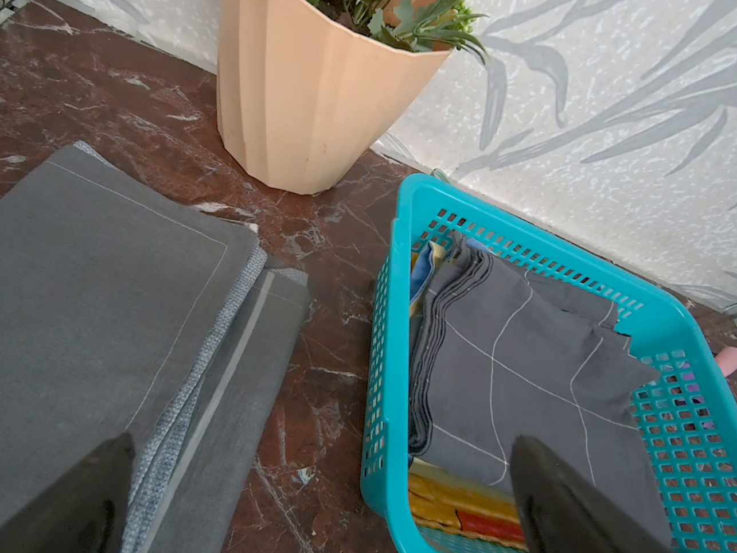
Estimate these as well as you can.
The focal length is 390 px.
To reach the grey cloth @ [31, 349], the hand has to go left.
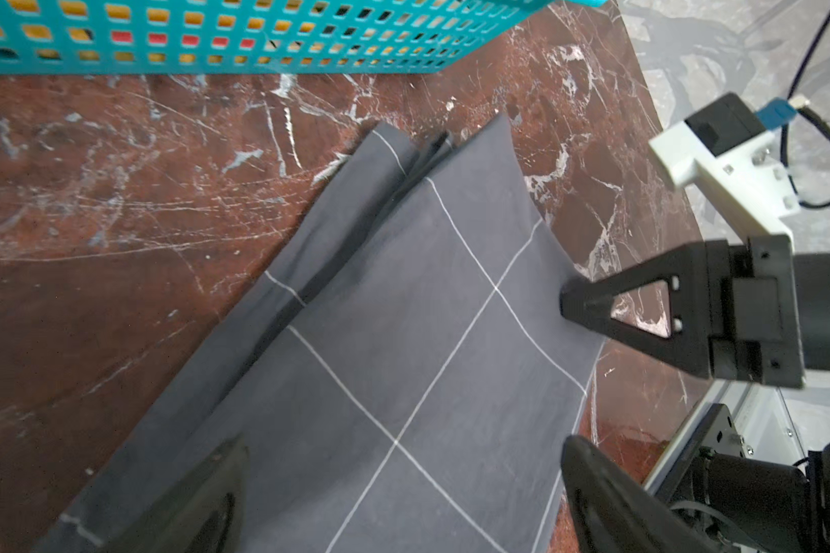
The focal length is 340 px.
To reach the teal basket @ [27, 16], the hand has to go left.
